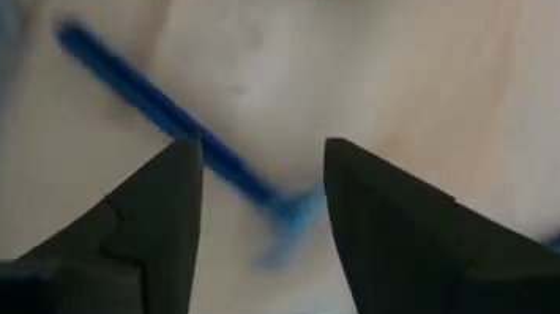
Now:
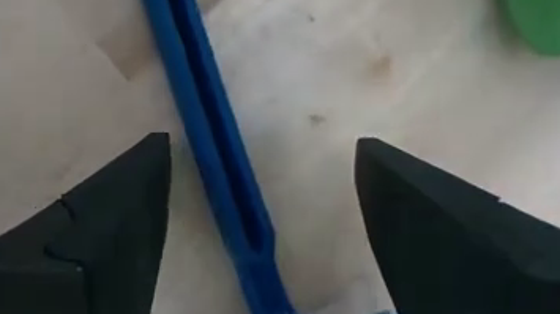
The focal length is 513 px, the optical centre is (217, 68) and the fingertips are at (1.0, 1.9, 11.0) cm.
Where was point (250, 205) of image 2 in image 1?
[223, 154]
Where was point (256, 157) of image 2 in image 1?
[214, 124]
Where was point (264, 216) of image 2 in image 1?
[232, 155]
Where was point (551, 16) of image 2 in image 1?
out of view
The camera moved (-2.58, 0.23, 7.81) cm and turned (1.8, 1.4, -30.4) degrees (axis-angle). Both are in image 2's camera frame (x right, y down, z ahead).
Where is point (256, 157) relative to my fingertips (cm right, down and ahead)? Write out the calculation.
In image 1: (214, 124)
Lens distortion: small
Without the rotation = (214, 124) rotated by (-1.8, -1.4, 30.4) degrees = (170, 127)
Shift in x = 170 - 256 = -86 px
Pixels from centre = 170 - 217 = -47 px
Depth = (focal length · move right - pixels from centre · move ahead) / shift = (513 · (-2.58) - (-47) · 7.81) / (-86) = (-1323.54 - (-367.07)) / (-86) = -956.47 / (-86) = 11.1 cm
Right of the camera = (x - centre x) · depth / focal length = (256 - 217) · 11.1 / 513 = 0.8 cm
Down from the camera = (y - centre y) · depth / focal length = (157 - 68) · 11.1 / 513 = 1.9 cm
From the fingertips = (right, down, depth) - fingertips = (0.8, 1.9, 11.1) - (1.0, 1.9, 11.0) = (-0.2, 0.0, 0.1) cm
Between the fingers? yes
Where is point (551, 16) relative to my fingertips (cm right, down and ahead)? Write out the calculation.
In image 1: out of view, so can't triangulate
Depth ≈ 10.6 cm
Right of the camera = (x - centre x) · depth / focal length = (551 - 217) · 10.6 / 513 = 6.9 cm
Down from the camera = (y - centre y) · depth / focal length = (16 - 68) · 10.6 / 513 = -1.1 cm
From the fingertips = (right, down, depth) - fingertips = (6.9, -1.1, 10.6) - (1.0, 1.9, 11.0) = (5.9, -3.0, -0.4) cm
Between the fingers? no
